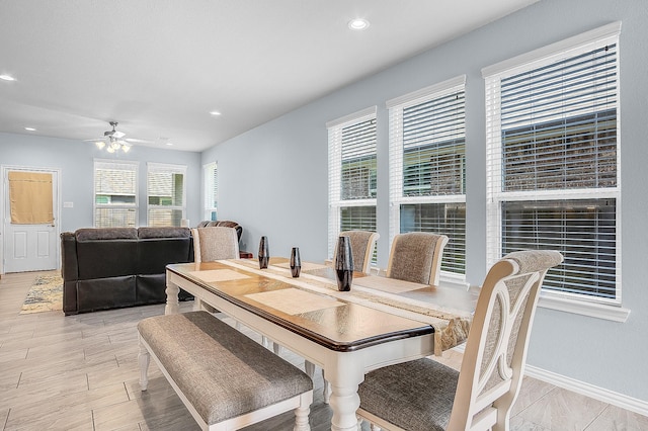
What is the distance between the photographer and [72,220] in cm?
738

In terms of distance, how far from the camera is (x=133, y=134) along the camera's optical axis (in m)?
6.80

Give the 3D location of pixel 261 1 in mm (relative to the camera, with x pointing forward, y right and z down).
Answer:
(2605, -445, -1529)

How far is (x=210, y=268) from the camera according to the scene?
2.39 m

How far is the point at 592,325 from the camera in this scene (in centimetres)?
234

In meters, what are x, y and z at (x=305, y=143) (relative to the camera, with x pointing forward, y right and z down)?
(5.07, -0.26, -1.01)

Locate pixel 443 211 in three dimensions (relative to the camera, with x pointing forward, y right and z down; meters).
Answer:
(3.32, 1.09, -0.03)

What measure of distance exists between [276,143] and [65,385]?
13.6 ft

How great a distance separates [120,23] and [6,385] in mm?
2726

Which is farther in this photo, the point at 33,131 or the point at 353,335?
the point at 33,131

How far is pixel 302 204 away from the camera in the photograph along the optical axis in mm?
5121

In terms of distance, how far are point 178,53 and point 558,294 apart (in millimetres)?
3766

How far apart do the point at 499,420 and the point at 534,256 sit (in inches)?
25.2

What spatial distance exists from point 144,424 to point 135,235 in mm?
2842

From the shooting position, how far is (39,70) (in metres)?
3.81

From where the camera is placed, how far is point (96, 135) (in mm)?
6871

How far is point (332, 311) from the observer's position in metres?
1.36

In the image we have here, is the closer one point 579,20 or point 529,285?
point 529,285

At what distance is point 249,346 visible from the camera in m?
1.76

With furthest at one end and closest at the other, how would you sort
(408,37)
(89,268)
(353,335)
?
(89,268) → (408,37) → (353,335)

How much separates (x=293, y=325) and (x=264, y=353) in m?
0.58

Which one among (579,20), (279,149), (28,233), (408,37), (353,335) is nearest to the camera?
(353,335)

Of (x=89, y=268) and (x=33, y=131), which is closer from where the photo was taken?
(x=89, y=268)
